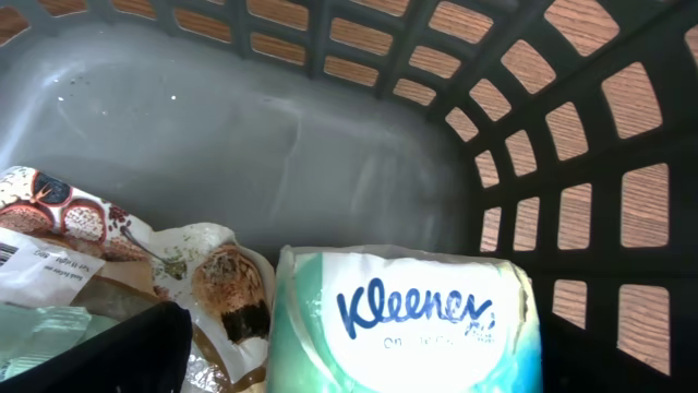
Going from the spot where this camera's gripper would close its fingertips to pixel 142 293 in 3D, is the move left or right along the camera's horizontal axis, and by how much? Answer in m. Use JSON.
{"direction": "left", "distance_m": 0.073}

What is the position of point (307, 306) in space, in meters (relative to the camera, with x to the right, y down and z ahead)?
(-0.008, 0.019, 0.062)

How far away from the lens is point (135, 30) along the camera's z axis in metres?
0.168

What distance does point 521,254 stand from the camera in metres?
0.140

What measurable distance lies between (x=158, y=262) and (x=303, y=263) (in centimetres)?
9.4

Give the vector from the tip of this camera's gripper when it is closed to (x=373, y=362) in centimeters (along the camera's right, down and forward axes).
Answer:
(0.5, -0.5, -3.4)

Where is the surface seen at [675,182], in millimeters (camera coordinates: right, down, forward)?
(81, -4, 88)

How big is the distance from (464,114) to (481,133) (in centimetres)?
1.2

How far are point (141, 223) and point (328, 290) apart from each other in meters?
0.109

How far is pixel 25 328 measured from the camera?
112 mm

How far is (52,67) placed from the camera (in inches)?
6.54

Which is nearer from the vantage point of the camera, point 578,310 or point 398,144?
point 578,310

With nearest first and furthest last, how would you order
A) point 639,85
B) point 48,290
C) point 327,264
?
point 327,264, point 639,85, point 48,290

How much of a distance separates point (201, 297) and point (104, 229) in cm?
4.9

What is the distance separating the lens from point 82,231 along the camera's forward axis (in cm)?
13.9

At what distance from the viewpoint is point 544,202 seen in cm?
13.3

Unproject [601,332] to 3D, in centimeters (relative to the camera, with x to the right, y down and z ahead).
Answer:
(7.2, 3.9, 10.0)

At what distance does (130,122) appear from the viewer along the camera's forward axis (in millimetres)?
175

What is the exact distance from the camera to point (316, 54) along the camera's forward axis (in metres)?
0.161

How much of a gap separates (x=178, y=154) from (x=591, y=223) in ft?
0.581

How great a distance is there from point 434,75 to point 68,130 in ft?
0.573

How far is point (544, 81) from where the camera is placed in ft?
0.414

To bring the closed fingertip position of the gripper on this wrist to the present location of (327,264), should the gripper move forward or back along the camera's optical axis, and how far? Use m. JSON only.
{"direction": "back", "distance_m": 0.030}

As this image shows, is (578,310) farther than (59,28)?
No

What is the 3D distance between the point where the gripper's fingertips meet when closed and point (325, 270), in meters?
0.037

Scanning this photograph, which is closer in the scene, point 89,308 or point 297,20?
point 89,308

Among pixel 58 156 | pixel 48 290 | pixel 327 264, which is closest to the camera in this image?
pixel 327 264
